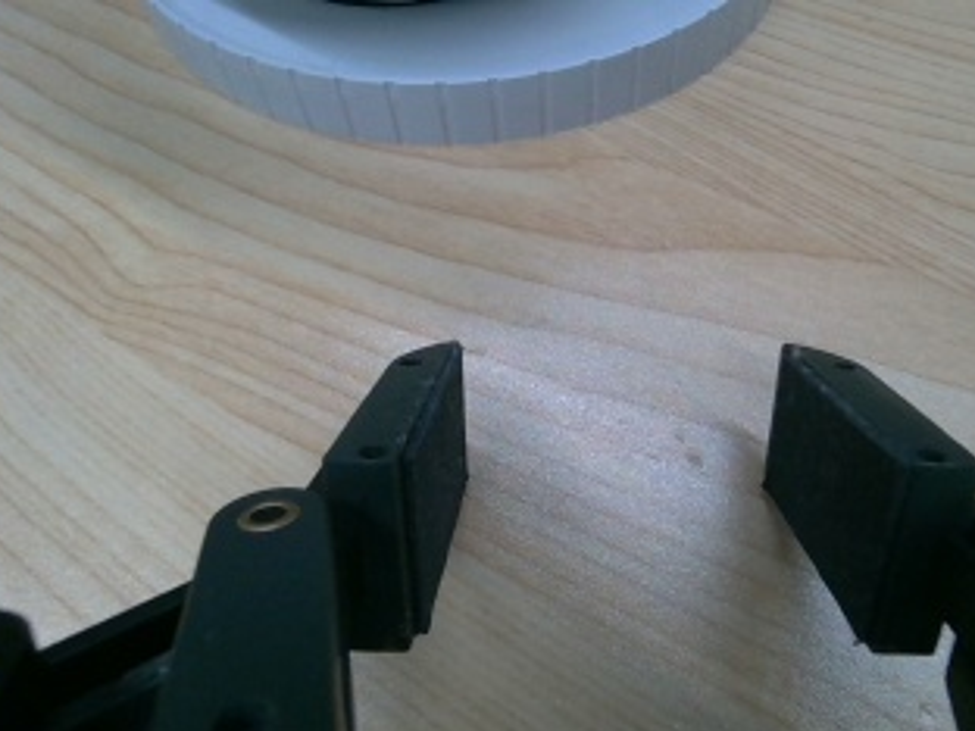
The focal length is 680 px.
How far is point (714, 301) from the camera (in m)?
0.124
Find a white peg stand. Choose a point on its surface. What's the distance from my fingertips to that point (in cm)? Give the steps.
Where the fingertips would meet: pixel (618, 414), depth ~ 11.2 cm
White peg stand: pixel (448, 70), depth ~ 13.3 cm
Ahead = object depth - fingertip depth = 13.3 - 11.2 = 2.1 cm
Right of the fingertips ~ -3.2 cm
Down from the fingertips ~ -6.7 cm
Straight-line distance = sqrt(ahead**2 + right**2 + down**2) = sqrt(2.1**2 + (-3.2)**2 + (-6.7)**2) = 7.7 cm
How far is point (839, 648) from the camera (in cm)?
9.6
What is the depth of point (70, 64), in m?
0.156
